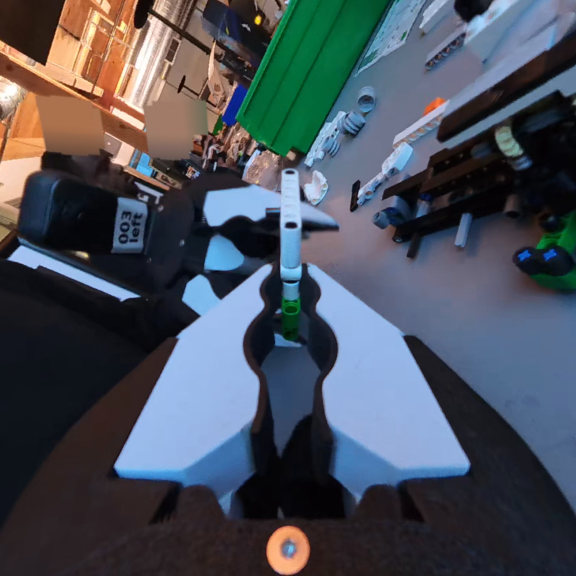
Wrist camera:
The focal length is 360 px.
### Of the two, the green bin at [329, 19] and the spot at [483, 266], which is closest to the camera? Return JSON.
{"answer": "spot at [483, 266]"}

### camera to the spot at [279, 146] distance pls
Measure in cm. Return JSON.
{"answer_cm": 50.5}

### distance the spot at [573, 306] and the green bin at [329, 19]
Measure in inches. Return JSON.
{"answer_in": 18.9}

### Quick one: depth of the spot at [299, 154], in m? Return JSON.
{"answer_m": 0.558}

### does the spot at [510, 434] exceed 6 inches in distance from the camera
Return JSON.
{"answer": false}

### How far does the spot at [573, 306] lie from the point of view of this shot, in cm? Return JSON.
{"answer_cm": 11.6}

